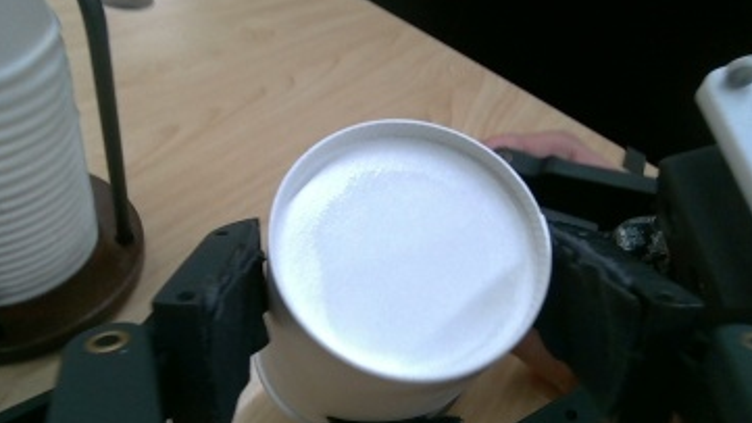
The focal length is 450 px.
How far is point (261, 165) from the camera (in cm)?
29.3
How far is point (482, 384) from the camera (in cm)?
22.9
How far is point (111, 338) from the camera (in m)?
0.066
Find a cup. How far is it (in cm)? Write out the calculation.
Pixel: (411, 238)
Endpoints: (267, 264), (543, 290)
Apparent size = √((543 − 267)² + (290 − 264)²) = 277 px
Physical size ≈ 5.1 cm
Depth = focal length × physical size ÷ apparent size = 450 × 5.1 ÷ 277 = 8.3 cm
